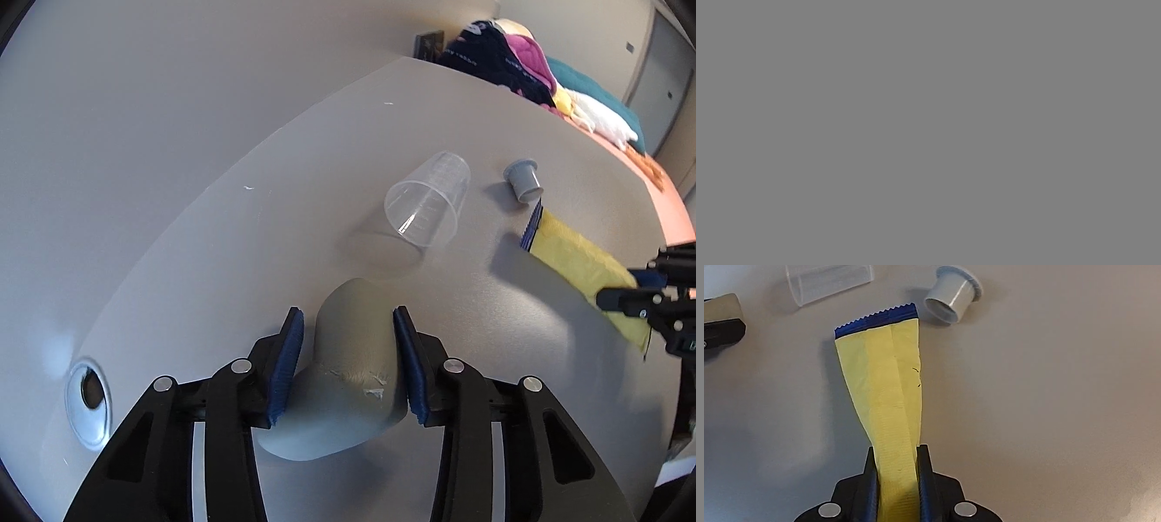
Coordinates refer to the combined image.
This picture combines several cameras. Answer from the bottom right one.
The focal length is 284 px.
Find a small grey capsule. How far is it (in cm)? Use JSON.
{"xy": [953, 294], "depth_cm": 15.7}
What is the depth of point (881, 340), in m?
0.143
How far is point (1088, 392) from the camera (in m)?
0.135
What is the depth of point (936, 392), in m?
0.151
